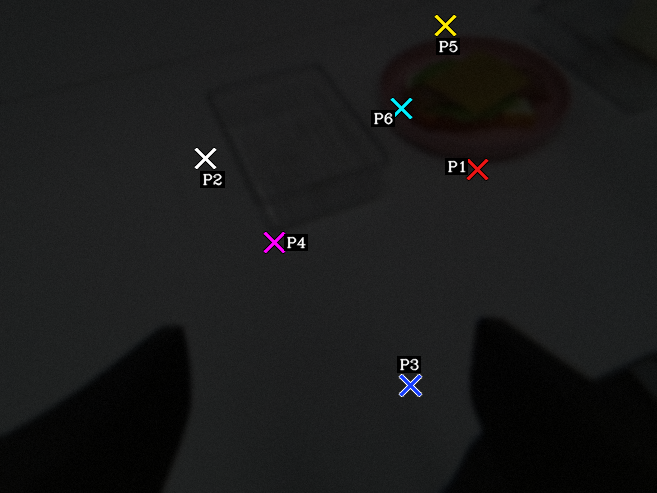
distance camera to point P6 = 23.1 inches
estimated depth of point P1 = 20.7 inches
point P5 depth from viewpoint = 28.5 inches
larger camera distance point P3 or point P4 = point P4
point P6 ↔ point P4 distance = 9.2 inches
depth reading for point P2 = 21.7 inches
